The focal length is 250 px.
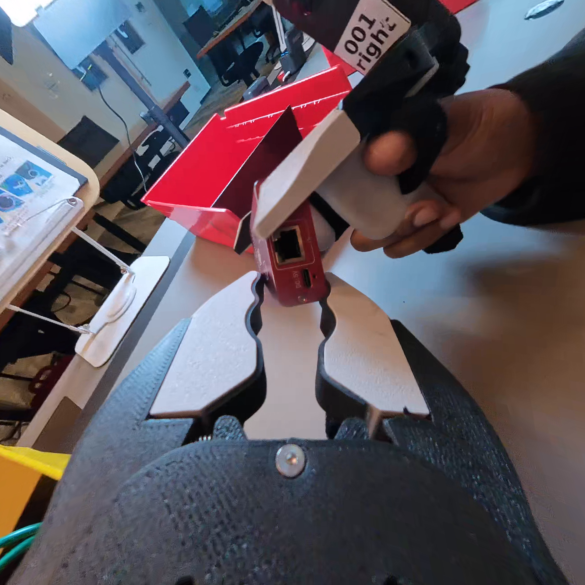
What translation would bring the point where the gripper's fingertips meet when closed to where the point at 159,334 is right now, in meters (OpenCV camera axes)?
(-0.201, 0.072, 0.226)

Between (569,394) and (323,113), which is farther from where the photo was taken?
(323,113)

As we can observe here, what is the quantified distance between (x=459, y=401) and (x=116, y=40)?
6274 millimetres

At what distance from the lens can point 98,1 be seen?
48.5cm

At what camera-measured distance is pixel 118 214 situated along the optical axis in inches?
149.63

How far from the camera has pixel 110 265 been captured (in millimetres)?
1700

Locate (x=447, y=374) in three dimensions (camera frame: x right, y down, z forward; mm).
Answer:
(46, 24, 73)

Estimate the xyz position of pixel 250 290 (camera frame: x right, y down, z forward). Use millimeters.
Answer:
(-19, -1, 110)

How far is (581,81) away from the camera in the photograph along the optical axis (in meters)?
0.13

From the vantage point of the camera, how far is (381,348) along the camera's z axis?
0.267 ft

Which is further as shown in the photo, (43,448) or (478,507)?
(43,448)

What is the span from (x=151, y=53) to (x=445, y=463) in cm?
652.5

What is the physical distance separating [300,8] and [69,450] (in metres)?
0.53

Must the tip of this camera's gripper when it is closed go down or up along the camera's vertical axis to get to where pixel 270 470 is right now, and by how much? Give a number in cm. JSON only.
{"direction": "down", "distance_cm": 4.4}

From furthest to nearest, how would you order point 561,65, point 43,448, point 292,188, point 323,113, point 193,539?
1. point 43,448
2. point 323,113
3. point 561,65
4. point 292,188
5. point 193,539

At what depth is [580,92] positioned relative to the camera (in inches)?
5.06

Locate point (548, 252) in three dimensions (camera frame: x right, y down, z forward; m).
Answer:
(0.181, -0.028, 0.173)

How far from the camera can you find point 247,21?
2.34m

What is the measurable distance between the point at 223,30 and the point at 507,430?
368.2 cm

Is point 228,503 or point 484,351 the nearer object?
point 228,503

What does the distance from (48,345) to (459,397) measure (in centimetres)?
237.1

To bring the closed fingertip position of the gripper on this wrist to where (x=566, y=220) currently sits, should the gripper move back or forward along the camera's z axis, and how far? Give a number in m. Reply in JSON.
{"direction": "forward", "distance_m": 0.037}

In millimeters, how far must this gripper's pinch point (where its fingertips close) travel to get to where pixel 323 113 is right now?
283

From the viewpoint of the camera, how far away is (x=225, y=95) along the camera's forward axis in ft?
14.63

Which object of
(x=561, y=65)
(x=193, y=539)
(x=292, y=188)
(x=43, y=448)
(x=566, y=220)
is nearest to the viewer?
(x=193, y=539)

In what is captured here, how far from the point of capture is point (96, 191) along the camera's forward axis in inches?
16.07
